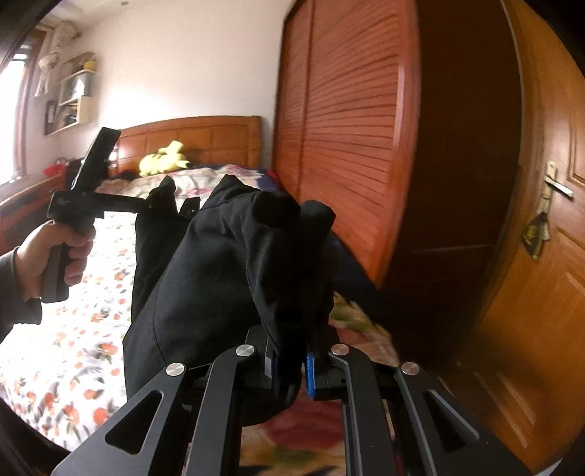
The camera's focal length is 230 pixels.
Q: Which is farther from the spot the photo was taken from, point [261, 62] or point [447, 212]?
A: point [261, 62]
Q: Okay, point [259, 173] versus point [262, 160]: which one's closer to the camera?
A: point [259, 173]
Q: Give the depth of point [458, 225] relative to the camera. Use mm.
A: ~470 millimetres
